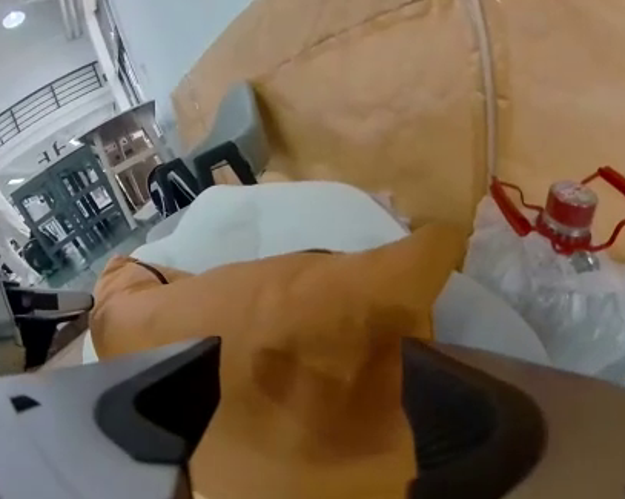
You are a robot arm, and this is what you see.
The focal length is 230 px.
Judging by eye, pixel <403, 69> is 0.37 m from the camera.
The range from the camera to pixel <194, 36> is 0.73 m.
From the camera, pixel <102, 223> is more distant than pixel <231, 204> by 1.23 m.
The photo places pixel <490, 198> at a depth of 0.31 m.
